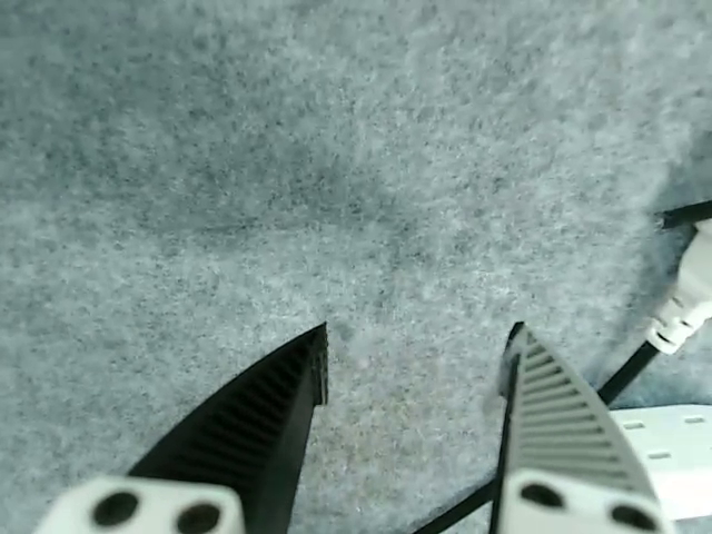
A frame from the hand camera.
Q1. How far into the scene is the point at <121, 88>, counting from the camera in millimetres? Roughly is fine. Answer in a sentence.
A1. I'd estimate 121 mm.

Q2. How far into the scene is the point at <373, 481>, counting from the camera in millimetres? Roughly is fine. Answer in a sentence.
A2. I'd estimate 184 mm.

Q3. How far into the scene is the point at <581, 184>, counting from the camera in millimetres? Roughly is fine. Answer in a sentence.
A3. I'd estimate 133 mm.

